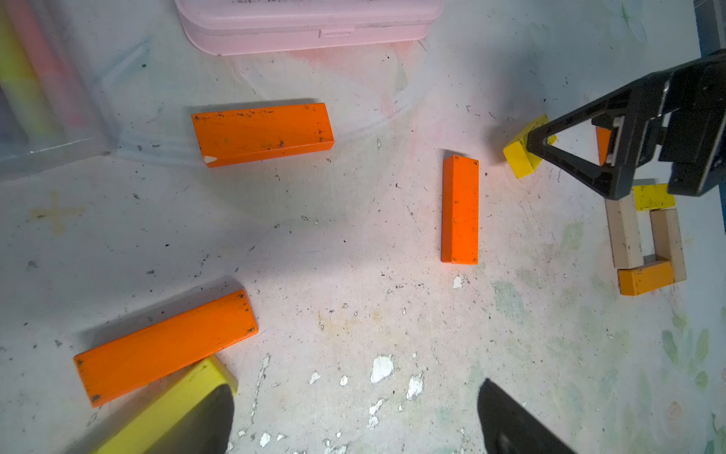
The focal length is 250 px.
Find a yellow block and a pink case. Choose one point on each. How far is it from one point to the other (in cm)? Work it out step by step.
Yellow block: at (137, 437), depth ≈ 14.2 cm
Pink case: at (228, 27), depth ≈ 15.6 cm
Difference in the image plane ≈ 22.9 cm
Depth difference = 15.6 - 14.2 = 1.4 cm
Straight-line distance = sqrt(difference in the image plane^2 + depth difference^2) = sqrt(22.9^2 + 1.4^2) = 22.9 cm
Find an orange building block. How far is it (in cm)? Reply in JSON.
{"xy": [149, 353], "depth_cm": 14.7}
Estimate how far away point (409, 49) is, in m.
0.227
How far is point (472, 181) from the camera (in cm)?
22.4
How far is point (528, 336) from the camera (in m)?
0.254
